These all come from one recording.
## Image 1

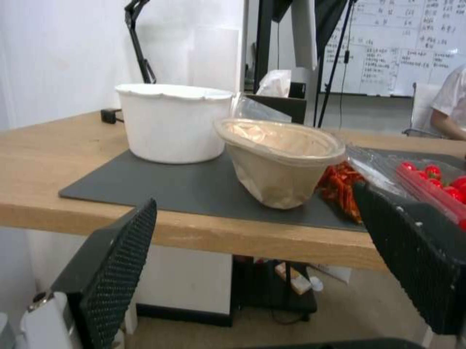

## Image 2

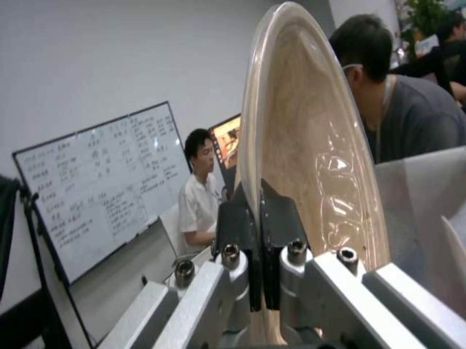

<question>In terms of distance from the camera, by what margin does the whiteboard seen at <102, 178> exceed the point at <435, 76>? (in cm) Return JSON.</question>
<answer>{"estimate_cm": 105.8}</answer>
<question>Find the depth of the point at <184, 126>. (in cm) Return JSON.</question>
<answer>{"estimate_cm": 293.5}</answer>
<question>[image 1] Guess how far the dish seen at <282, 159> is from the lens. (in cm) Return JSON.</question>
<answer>{"estimate_cm": 23.1}</answer>
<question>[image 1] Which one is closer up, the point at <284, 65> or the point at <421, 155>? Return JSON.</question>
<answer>{"estimate": "point at <421, 155>"}</answer>
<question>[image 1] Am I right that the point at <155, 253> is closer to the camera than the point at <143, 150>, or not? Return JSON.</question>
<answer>{"estimate": false}</answer>
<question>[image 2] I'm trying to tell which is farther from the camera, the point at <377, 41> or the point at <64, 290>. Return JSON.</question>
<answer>{"estimate": "point at <64, 290>"}</answer>
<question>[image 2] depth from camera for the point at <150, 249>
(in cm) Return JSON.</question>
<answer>{"estimate_cm": 259.4}</answer>
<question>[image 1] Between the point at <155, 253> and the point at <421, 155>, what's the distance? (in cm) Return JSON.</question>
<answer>{"estimate_cm": 99.9}</answer>
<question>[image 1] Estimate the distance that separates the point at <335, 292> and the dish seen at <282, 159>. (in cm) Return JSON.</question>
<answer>{"estimate_cm": 134.7}</answer>
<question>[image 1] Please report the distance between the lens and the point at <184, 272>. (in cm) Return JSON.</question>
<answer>{"estimate_cm": 108.0}</answer>
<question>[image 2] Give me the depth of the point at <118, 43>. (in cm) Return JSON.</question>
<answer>{"estimate_cm": 249.4}</answer>
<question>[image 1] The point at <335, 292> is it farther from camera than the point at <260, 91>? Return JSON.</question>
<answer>{"estimate": true}</answer>
